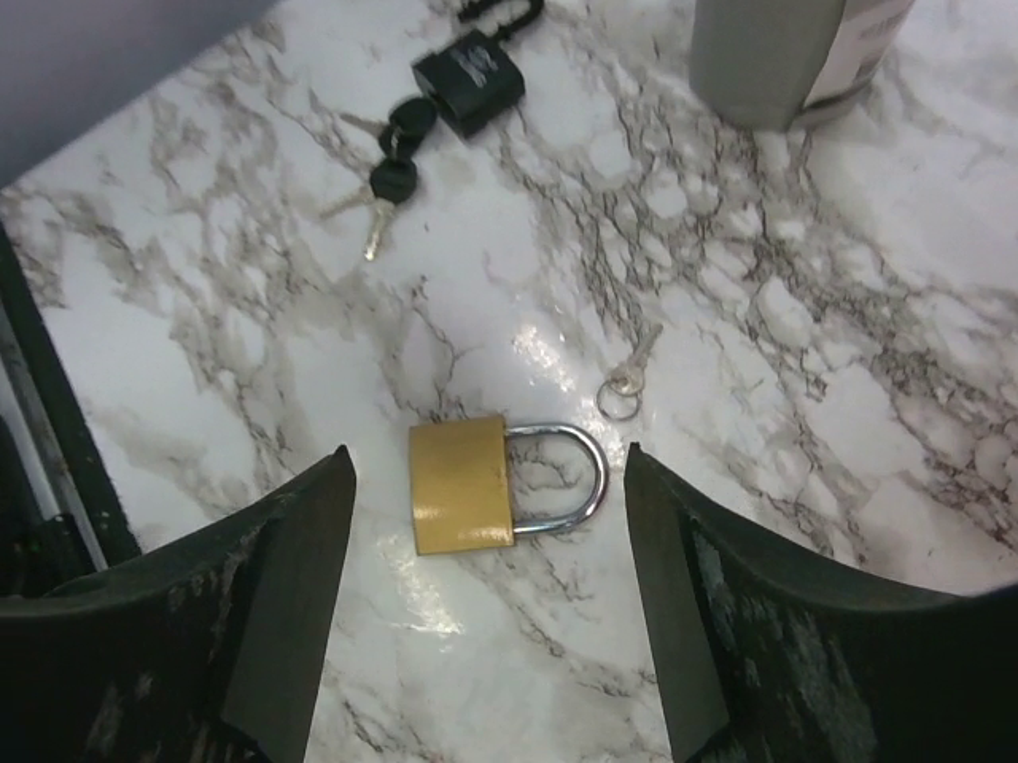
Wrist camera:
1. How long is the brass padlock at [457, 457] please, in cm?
9.9 cm.
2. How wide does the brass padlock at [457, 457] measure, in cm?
5.9 cm.
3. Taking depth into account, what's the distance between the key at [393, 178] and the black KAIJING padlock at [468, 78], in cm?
7.2 cm.
